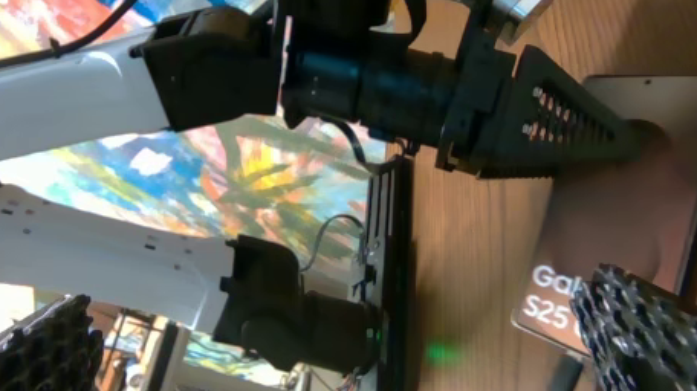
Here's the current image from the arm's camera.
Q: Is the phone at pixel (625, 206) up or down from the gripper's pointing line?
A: Down
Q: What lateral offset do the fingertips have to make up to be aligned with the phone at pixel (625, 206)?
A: Right: 16.8 cm
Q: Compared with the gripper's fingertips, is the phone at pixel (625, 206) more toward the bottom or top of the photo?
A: Top
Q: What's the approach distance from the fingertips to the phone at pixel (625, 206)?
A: 16.0 cm
